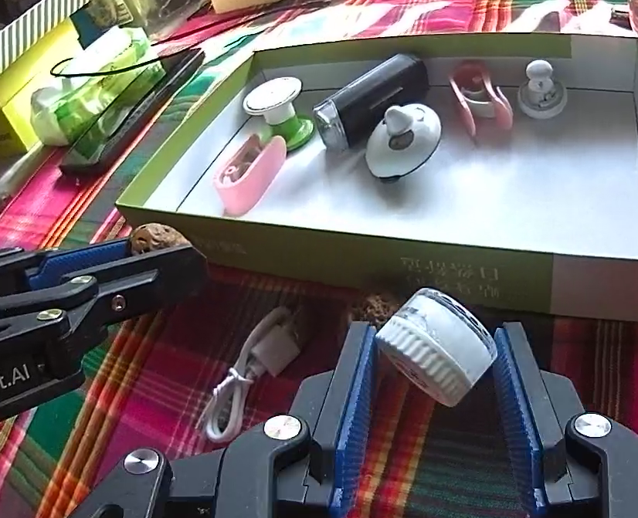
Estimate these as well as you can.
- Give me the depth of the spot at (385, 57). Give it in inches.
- around 10.1 in
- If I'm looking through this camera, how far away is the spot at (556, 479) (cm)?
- around 6.6 cm
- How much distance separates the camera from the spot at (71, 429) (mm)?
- around 195 mm
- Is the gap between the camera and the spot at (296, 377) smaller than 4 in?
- no
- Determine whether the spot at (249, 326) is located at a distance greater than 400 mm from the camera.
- no
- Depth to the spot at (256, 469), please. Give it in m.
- around 0.074 m
